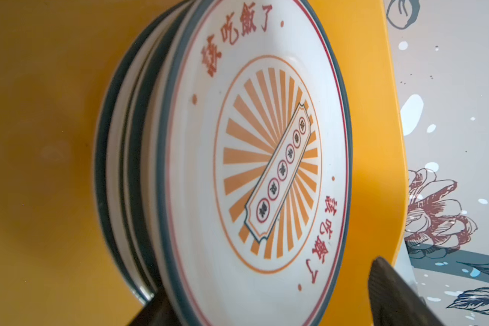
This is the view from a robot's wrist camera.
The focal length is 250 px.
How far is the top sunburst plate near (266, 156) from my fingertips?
Close to 2.1 inches.

